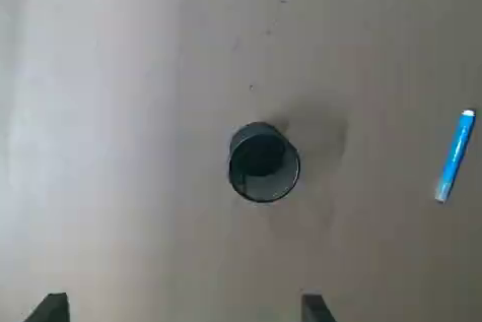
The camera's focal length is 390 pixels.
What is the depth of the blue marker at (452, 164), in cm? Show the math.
Physical span ~ 13.8 cm
Opposite edges: (440, 202), (470, 110)
Span in pixels = sqrt((470 - 440)**2 + (202 - 110)**2) = 97 px
Distance from the camera = focal length * physical span / span in pixels = 390 * 13.8 / 97 = 55.5 cm
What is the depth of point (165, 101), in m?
0.56
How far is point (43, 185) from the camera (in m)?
0.61
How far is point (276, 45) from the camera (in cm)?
53.6
